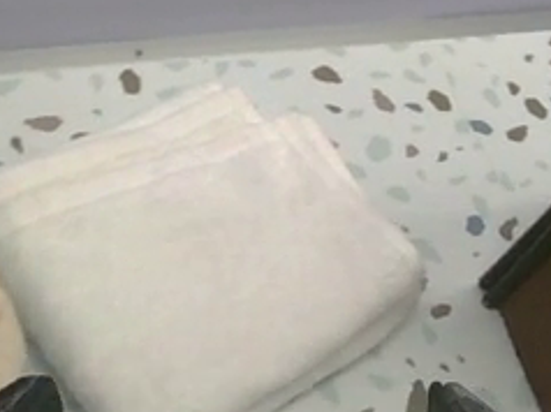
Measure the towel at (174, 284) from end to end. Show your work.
Physical span: about 19.0 cm
Edge pixels: (50, 360), (351, 178)
Span in pixels = sqrt((351 - 50)^2 + (360 - 178)^2) = 352 px
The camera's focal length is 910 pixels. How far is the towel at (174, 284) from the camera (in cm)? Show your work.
Depth = focal length * physical span / span in pixels = 910 * 19.0 / 352 = 49.1 cm
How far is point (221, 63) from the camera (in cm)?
57.9
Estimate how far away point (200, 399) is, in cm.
41.8
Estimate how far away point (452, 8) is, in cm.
67.1
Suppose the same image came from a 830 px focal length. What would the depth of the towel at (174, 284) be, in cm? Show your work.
Depth = focal length * physical span / span in pixels = 830 * 19.0 / 352 = 44.8 cm
